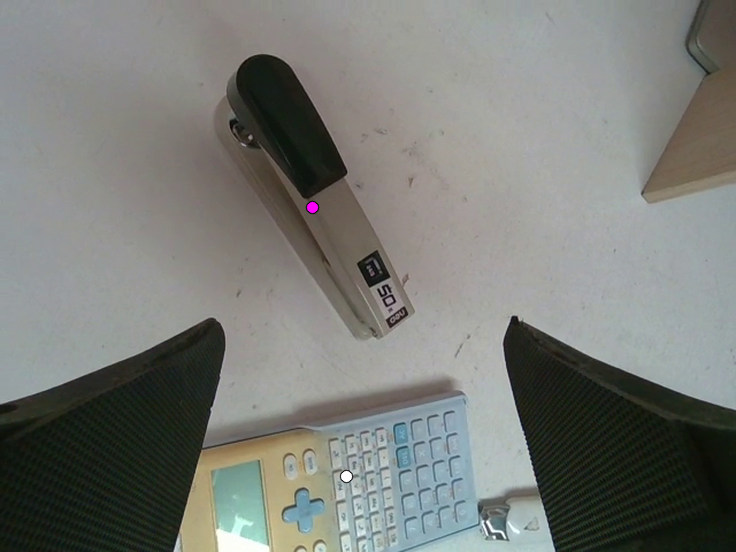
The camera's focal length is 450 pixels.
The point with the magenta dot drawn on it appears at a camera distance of 209 millimetres.
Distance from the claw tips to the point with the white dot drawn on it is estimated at 123 millimetres.
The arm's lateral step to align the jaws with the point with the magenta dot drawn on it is 24 millimetres left.
